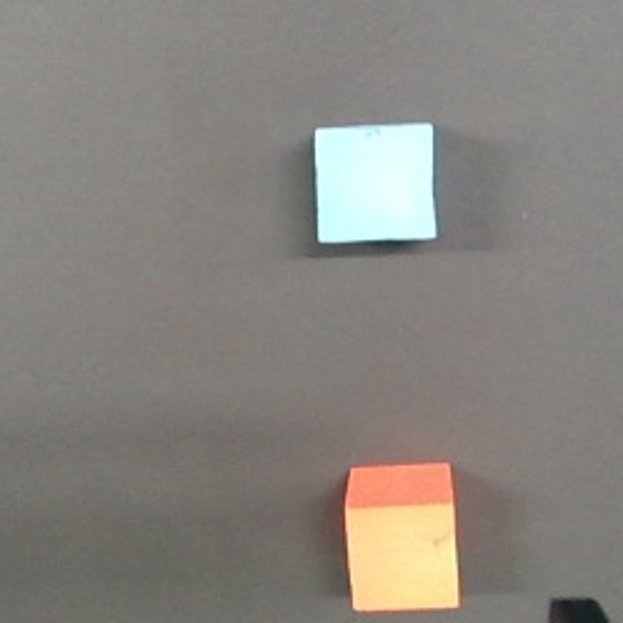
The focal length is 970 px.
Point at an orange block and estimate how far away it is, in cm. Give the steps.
Pixel: (399, 506)
Opposite edges: (397, 467), (405, 610)
Size in the image = sqrt((405 - 397)^2 + (610 - 467)^2) = 143 px
Physical size ≈ 8.2 cm
Depth = focal length * physical size / size in the image = 970 * 8.2 / 143 = 55.6 cm
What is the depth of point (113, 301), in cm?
59.0
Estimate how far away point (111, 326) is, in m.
0.593
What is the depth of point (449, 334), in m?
0.575
